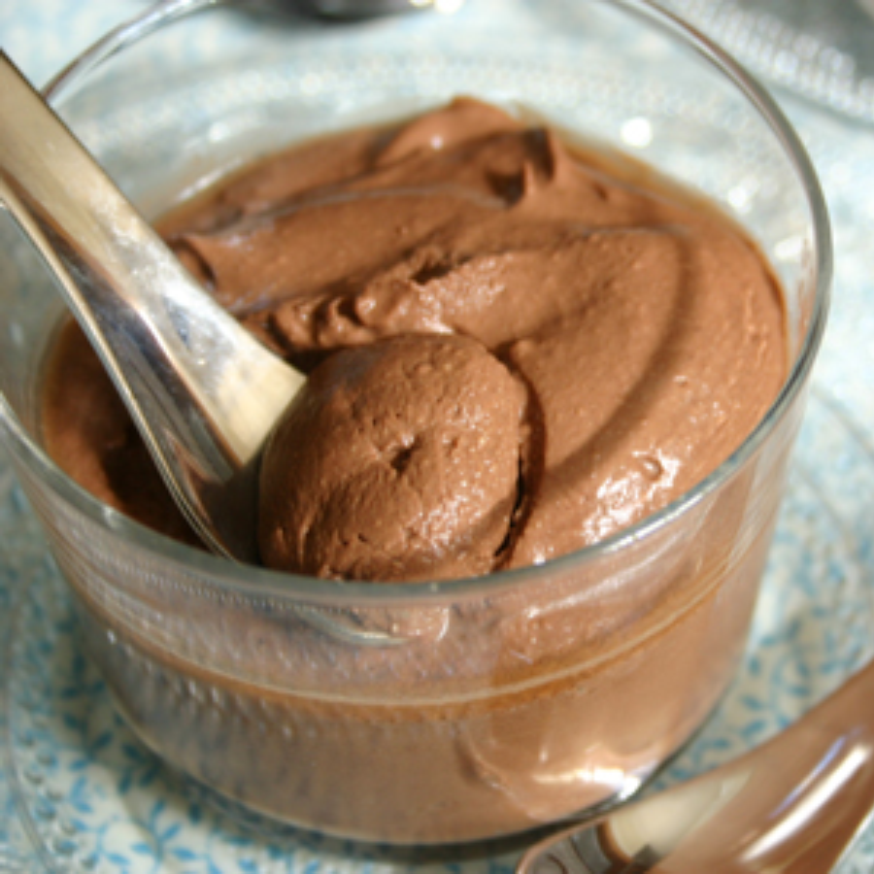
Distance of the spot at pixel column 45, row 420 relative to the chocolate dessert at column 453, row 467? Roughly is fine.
0.05 m
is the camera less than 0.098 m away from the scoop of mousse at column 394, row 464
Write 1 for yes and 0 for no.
0
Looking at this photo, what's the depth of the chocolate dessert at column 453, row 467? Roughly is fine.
0.19 m
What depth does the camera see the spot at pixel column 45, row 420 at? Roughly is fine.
0.21 m
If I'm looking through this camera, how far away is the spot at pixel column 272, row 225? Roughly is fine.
0.21 m
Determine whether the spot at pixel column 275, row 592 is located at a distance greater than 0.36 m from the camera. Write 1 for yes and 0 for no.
0
